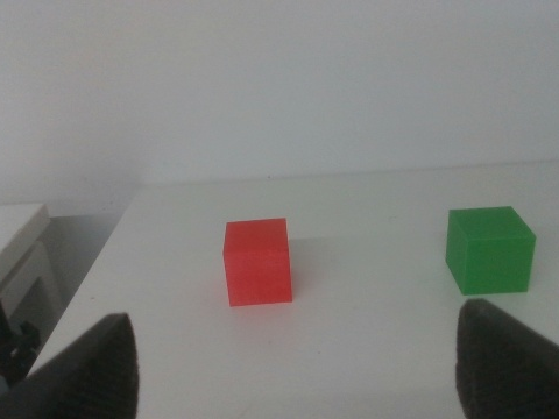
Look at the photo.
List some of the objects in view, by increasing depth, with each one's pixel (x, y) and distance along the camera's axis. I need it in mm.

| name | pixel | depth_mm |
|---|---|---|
| green cube | [490, 249] | 385 |
| red cube | [256, 262] | 395 |

